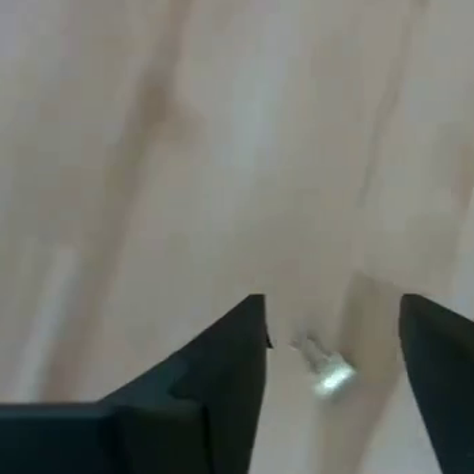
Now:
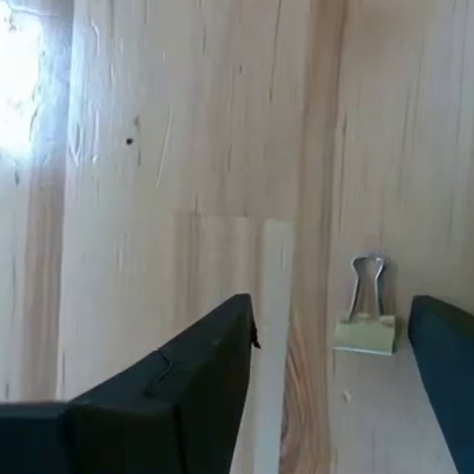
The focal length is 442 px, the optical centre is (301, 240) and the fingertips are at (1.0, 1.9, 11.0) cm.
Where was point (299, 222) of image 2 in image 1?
[86, 251]
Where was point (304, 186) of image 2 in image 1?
[98, 225]
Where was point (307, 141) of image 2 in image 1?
[109, 191]
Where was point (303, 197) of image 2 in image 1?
[95, 233]
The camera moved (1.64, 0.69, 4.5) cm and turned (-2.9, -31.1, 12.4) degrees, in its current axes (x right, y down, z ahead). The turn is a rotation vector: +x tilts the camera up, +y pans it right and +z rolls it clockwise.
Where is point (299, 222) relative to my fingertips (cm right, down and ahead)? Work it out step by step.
Match in image 1: (86, 251)
Lens distortion: small
Corrected for the turn = (86, 251) rotated by (2.9, 31.1, -12.4) degrees = (344, 245)
Parallax in x = 344 - 299 = 45 px
Pixels from centre = 344 - 301 = 43 px
Depth = (focal length × move right - pixels from centre × move ahead) / parallax = (442 × 1.64 - 43 × 4.5) / 45 = (724.88 - 193.5) / 45 = 531.38 / 45 = 11.8 cm
Right of the camera = (x - centre x) × depth / focal length = (299 - 301) × 11.8 / 442 = -0.1 cm
Down from the camera = (y - centre y) × depth / focal length = (222 - 240) × 11.8 / 442 = -0.5 cm
Offset = (right, down, depth) - fingertips = (-0.1, -0.5, 11.8) - (1.0, 1.9, 11.0) = (-1.1, -2.4, 0.8) cm
Between the fingers? no
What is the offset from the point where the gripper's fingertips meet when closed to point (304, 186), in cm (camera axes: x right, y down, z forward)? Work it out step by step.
Match in image 1: (98, 225)
Lens distortion: small
Corrected for the turn = (98, 225) rotated by (2.9, 31.1, -12.4) degrees = (348, 220)
Parallax in x = 348 - 304 = 44 px
Pixels from centre = 348 - 301 = 47 px
Depth = (focal length × move right - pixels from centre × move ahead) / parallax = (442 × 1.64 - 47 × 4.5) / 44 = (724.88 - 211.5) / 44 = 513.38 / 44 = 11.7 cm
Right of the camera = (x - centre x) × depth / focal length = (304 - 301) × 11.7 / 442 = 0.1 cm
Down from the camera = (y - centre y) × depth / focal length = (186 - 240) × 11.7 / 442 = -1.4 cm
Offset = (right, down, depth) - fingertips = (0.1, -1.4, 11.7) - (1.0, 1.9, 11.0) = (-0.9, -3.3, 0.7) cm
Between the fingers? no
